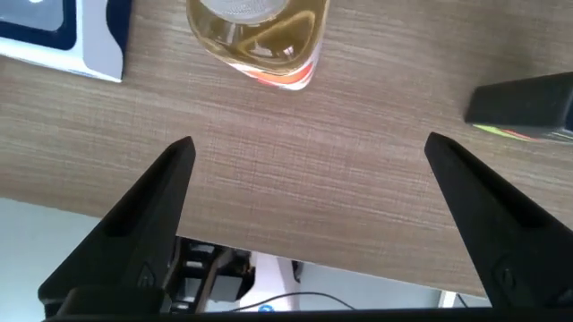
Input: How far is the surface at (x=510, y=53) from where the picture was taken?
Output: about 21.8 cm
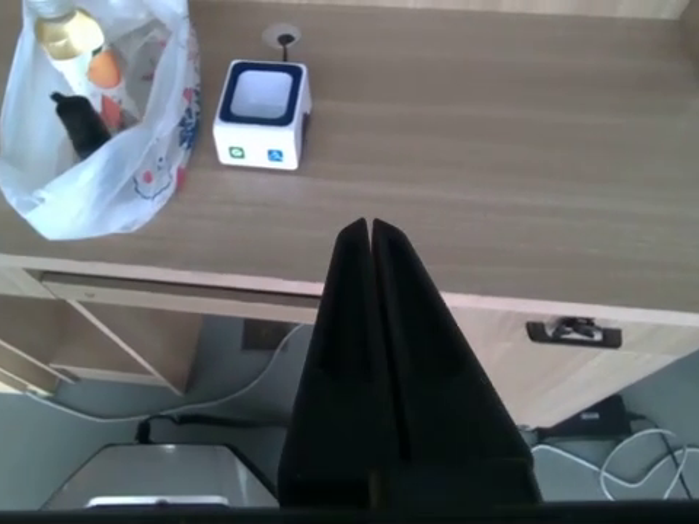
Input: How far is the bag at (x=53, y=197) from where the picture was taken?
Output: about 43.6 cm
